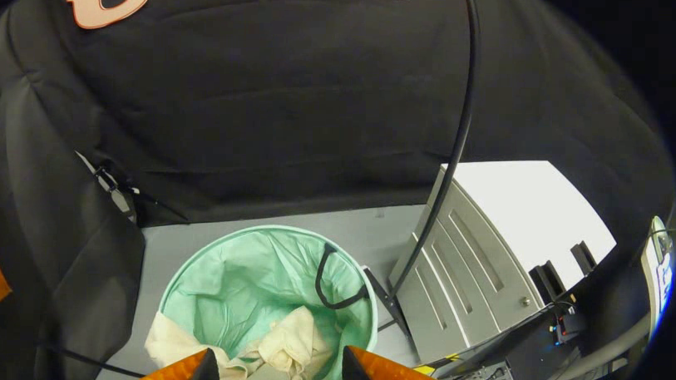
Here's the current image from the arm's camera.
How much distance separates the camera from the white cabinet at (x=473, y=277)? Roughly is fine.
0.54 meters
How much distance separates the camera from the black rack pole at (x=465, y=119)? Roughly is fine.
0.46 meters
How much distance separates the camera from the spot at (x=142, y=226)? Roughly is fine.
0.83 meters
